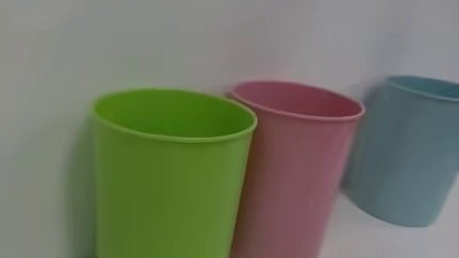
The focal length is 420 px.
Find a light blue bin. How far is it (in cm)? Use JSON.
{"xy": [407, 152], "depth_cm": 67.6}
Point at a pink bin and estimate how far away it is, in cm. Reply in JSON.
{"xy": [300, 149], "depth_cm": 47.1}
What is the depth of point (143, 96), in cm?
48.3
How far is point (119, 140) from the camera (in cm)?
36.7
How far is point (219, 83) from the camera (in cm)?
54.7
